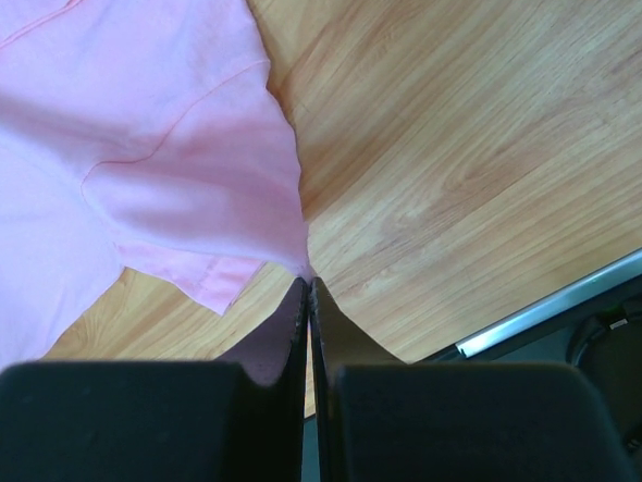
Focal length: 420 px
> what is distance of the spot at pixel column 443, row 221 to the camera
Answer in a sentence.
The camera sees the spot at pixel column 443, row 221 at a depth of 21.1 cm.
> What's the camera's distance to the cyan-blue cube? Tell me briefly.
I can't find the cyan-blue cube in this picture.
> Looking at this photo, what's the depth of the metal rail? Answer in a sentence.
From where the picture was taken, the metal rail is about 21.1 cm away.
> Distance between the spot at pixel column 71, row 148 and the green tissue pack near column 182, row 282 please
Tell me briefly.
I can't spot any green tissue pack.
